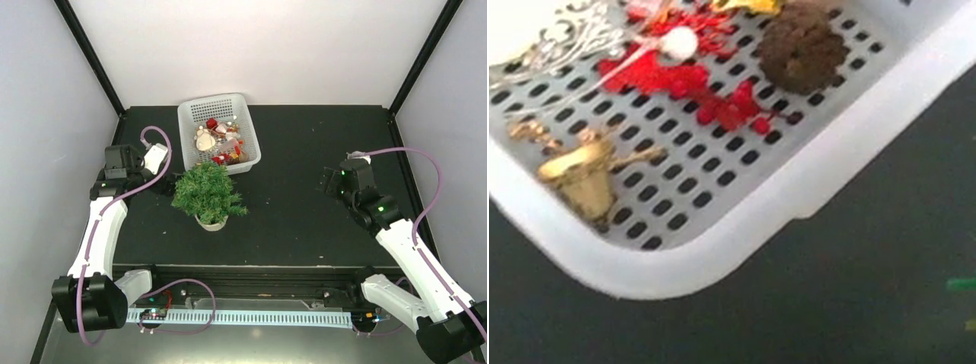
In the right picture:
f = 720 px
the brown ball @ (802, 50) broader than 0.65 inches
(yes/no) yes
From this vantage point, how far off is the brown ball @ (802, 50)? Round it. about 13 inches
